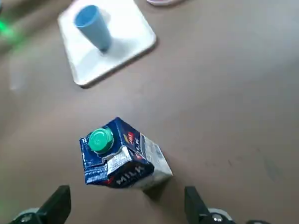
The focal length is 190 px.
In the wrist camera view, aligning the jaws with the milk carton at 121,158 takes a move of 13 millimetres to the left and 2 millimetres up.
Moving straight along its axis, the tool tip reaches the level of the milk carton at 121,158 after 74 millimetres.
